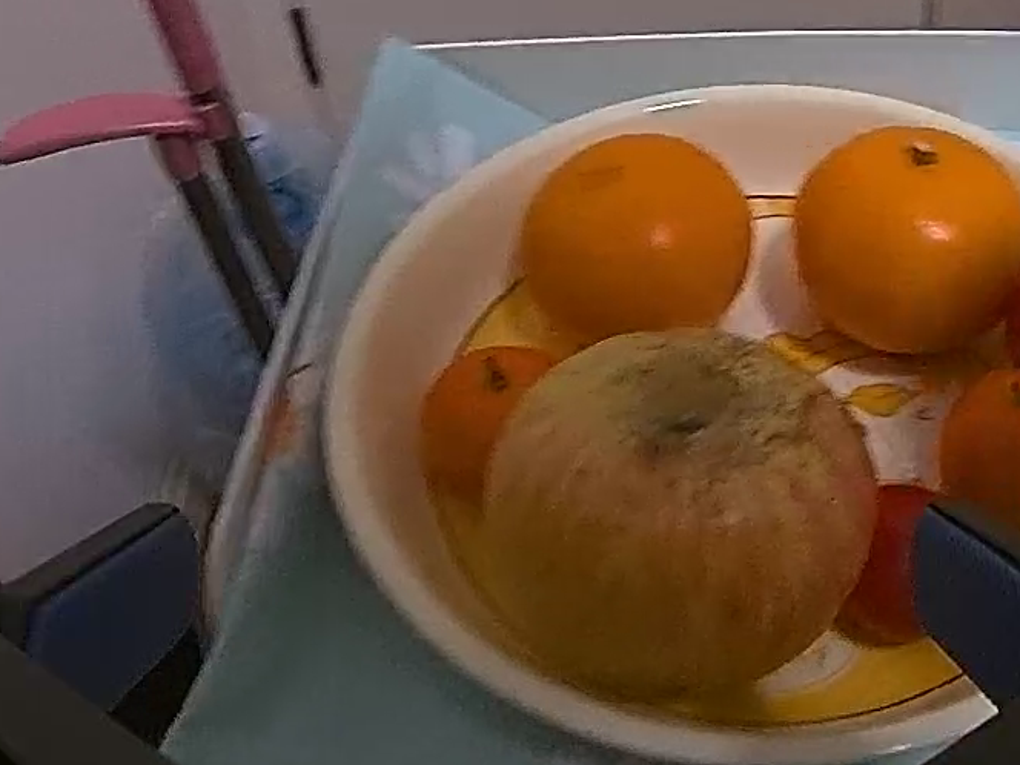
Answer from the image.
In the camera view, which way is the cream bowl at 367,355 from the large brownish apple: left or right?
Answer:
left
Would a finger opening of 5cm be too small for the large brownish apple? Answer yes or no.
Answer:
yes
Image-space vertical direction of the large brownish apple relative to the cream bowl at 367,355: up or down?
Answer:
down
